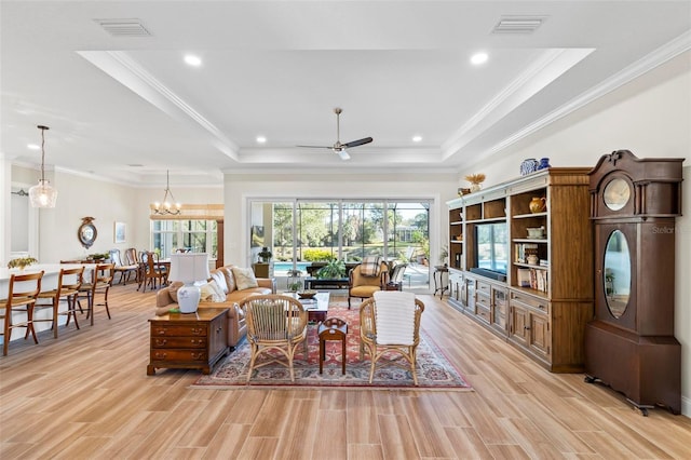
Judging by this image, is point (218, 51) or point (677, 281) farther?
point (218, 51)

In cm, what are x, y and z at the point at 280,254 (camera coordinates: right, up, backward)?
(-161, -60, -840)

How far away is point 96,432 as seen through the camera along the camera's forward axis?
2.57 meters

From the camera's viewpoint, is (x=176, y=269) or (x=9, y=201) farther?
(x=9, y=201)

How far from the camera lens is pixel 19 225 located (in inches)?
303

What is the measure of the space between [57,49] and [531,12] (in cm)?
378

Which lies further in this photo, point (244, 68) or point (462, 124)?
point (462, 124)

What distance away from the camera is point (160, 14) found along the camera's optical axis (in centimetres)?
240

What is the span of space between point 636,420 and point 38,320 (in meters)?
6.98

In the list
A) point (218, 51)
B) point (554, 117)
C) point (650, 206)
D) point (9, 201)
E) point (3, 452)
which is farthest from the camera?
point (9, 201)

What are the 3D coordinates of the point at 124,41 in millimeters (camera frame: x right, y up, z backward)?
(-1775, 1515, -2746)

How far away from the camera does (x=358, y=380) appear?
135 inches

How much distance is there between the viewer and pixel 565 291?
12.1ft

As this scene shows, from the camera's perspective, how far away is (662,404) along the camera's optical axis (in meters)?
2.81

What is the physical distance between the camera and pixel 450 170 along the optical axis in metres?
8.11

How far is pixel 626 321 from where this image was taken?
304 centimetres

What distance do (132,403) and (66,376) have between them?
1.21 meters

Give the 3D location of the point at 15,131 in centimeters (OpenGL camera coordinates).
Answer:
(-515, 154, -533)

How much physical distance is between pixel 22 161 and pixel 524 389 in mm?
10083

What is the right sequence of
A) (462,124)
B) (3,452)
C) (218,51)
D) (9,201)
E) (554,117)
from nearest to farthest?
(3,452)
(218,51)
(554,117)
(462,124)
(9,201)

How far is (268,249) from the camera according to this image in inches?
332

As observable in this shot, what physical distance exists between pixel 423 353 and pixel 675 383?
7.44ft

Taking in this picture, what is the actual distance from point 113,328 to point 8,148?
13.6 ft
